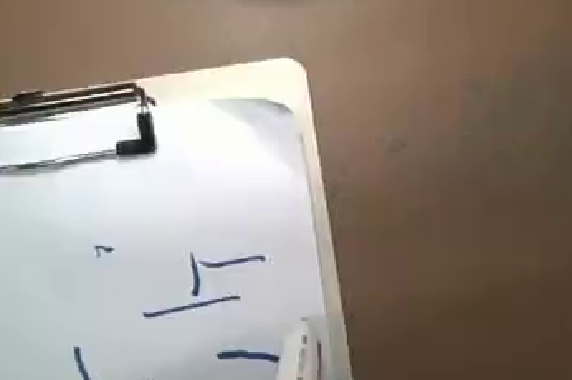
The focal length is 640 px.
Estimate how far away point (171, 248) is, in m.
0.265
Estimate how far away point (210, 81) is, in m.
0.258
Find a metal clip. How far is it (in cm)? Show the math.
Location: (30, 131)
Opposite edges: (26, 93), (37, 170)
Span in pixels = √((37 - 26)² + (170 - 93)²) = 78 px
Real span ≈ 3.1 cm
Distance from the camera = focal length · real span / span in pixels = 640 · 3.1 / 78 = 25.4 cm
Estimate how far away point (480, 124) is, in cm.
26.8
